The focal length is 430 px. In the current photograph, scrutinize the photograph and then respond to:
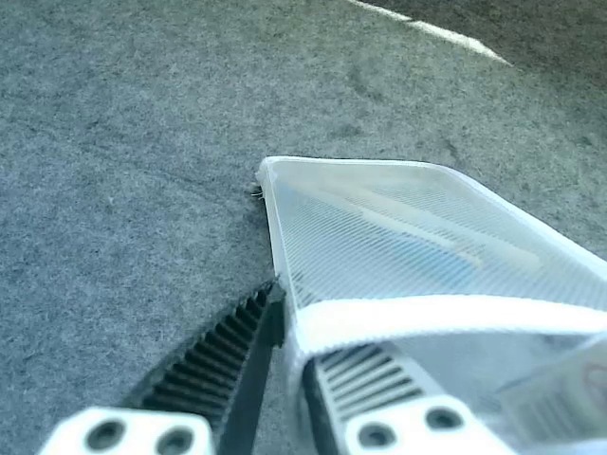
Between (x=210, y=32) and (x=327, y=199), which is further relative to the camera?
(x=210, y=32)

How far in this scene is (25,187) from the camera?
27.9 cm

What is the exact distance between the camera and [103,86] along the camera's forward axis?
0.308 m

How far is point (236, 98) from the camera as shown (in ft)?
1.024

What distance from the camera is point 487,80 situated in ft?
1.091

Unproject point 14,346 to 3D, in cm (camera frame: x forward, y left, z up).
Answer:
(24.7, 16.6, -6.9)

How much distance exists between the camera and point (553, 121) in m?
0.323

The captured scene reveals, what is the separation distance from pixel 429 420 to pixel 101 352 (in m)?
0.224

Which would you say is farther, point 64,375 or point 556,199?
point 556,199

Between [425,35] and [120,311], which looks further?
[425,35]

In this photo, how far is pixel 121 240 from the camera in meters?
0.272

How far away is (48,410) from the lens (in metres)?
0.237

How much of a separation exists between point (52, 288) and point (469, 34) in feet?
1.162

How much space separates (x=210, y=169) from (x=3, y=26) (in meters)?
0.198

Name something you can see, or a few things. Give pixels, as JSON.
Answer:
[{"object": "mesh pouch", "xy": [398, 237]}]

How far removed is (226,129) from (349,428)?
25.8 cm

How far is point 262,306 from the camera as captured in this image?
4.86 inches

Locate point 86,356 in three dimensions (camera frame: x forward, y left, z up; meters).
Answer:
(0.247, 0.124, -0.075)
